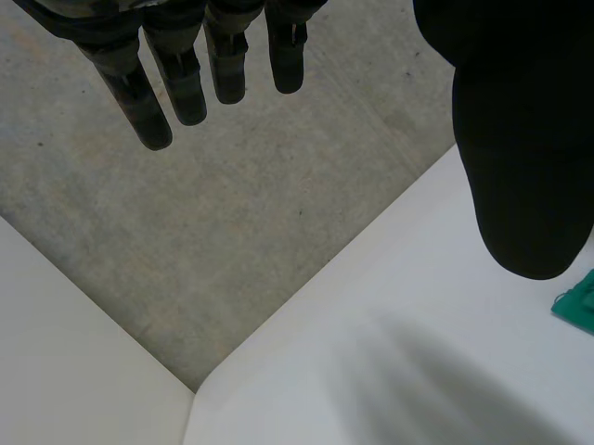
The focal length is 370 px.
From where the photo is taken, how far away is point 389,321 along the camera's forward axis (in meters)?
0.36

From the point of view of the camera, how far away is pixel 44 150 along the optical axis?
579 mm

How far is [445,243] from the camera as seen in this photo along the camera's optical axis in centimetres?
39.7

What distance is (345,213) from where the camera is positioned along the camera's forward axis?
65.6cm

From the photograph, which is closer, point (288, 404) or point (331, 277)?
point (288, 404)

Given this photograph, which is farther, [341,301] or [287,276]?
[287,276]

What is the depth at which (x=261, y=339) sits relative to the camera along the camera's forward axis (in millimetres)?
594

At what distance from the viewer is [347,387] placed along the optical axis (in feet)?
1.05

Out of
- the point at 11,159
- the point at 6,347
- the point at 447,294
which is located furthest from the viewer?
the point at 11,159

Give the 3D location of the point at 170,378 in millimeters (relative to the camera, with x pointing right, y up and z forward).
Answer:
(-216, -259, 612)

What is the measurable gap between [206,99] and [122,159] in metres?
0.17

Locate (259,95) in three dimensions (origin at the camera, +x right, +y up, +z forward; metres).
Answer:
(-0.065, 0.221, 0.614)

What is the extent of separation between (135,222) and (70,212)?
105mm

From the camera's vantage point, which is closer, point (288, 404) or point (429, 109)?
point (288, 404)

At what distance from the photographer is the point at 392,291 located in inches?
15.74

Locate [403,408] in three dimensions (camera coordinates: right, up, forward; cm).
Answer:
(7.5, -13.1, 25.8)

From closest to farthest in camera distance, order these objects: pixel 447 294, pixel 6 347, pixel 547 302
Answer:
pixel 547 302
pixel 447 294
pixel 6 347

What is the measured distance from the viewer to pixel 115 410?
45.4 cm

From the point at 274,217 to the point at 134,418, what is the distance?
35.9 centimetres

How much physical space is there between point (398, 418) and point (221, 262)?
0.44 meters

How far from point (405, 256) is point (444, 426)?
9.47 inches

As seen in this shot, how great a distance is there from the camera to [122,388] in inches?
19.54

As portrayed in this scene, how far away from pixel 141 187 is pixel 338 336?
40.9cm
